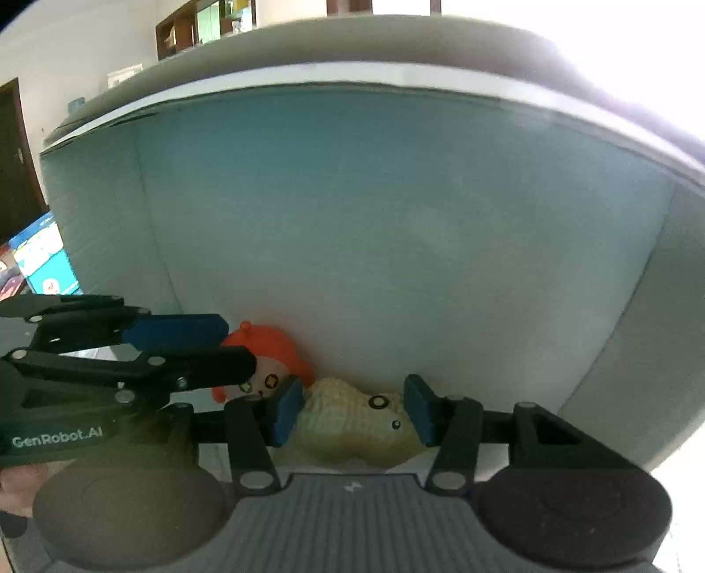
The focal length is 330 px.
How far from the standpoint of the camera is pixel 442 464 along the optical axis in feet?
0.20

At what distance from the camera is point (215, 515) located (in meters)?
0.04

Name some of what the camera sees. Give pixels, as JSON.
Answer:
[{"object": "cream peanut-shaped plush", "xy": [357, 418]}, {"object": "doll", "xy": [269, 357]}, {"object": "blue carton", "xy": [44, 264]}]

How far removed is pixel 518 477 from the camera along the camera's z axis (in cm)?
5.1

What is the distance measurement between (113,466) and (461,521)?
0.07 meters

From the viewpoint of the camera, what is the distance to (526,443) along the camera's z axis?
6.5cm

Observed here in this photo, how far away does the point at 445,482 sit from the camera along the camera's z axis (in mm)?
54

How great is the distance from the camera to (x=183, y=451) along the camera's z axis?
0.203 feet

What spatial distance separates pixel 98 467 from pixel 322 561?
49mm

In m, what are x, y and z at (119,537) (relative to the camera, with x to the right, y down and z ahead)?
(-0.039, 0.039, 0.033)

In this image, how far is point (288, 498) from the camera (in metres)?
0.05

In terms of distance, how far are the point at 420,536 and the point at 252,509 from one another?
2.8cm

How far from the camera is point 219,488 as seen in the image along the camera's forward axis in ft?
0.17

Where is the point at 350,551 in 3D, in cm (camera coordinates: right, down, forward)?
(0.0, 3.8, 4.0)

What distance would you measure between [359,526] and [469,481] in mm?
24
